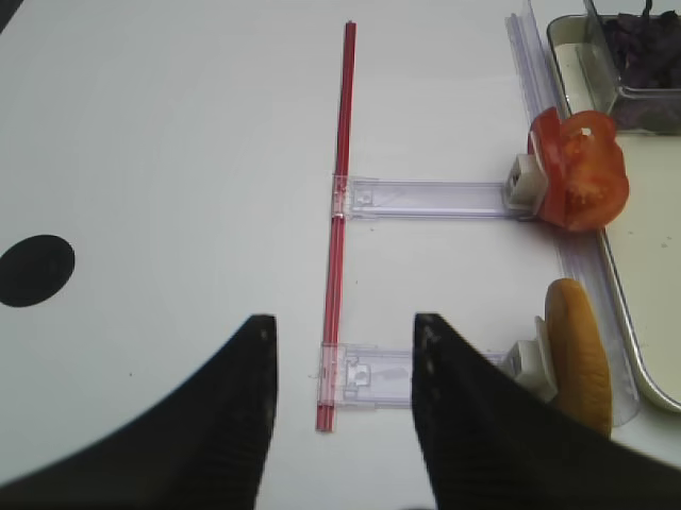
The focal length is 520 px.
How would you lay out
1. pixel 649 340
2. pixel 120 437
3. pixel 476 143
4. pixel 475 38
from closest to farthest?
pixel 120 437 < pixel 649 340 < pixel 476 143 < pixel 475 38

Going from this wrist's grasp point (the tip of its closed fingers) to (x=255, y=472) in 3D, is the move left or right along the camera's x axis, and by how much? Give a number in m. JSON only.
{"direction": "left", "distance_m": 0.017}

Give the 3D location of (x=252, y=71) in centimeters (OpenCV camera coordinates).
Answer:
(-8.5, -15.1, 49.8)

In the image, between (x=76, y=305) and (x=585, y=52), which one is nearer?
(x=76, y=305)

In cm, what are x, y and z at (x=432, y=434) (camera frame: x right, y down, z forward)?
(1.7, 3.9, 10.0)

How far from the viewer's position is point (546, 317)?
0.30 metres

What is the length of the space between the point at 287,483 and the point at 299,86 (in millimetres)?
334

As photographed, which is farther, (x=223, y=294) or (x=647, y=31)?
(x=647, y=31)

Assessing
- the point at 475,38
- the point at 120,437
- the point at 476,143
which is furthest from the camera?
the point at 475,38

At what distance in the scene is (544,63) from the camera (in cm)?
48.6

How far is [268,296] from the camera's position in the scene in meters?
0.36

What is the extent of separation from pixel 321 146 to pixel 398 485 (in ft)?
0.87

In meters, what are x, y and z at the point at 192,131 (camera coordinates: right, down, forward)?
(-0.131, -0.087, 0.457)

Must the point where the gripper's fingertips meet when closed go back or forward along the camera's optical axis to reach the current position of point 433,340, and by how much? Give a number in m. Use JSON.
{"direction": "back", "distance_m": 0.021}

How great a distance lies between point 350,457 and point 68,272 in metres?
0.24

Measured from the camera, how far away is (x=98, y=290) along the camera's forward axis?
1.228 feet

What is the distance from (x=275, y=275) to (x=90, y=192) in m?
0.17

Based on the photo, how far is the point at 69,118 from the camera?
18.61 inches

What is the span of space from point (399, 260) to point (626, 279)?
0.15 m

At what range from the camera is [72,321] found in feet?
1.19

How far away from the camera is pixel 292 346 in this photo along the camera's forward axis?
345 millimetres

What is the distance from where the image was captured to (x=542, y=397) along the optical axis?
29.7 centimetres

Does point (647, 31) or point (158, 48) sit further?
point (158, 48)

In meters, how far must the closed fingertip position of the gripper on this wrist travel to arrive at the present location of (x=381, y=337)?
0.23

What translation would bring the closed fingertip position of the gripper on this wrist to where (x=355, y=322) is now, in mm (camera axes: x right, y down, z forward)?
(8, 35, 231)

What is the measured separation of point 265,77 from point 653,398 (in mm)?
398

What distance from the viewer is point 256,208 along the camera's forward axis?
0.41m
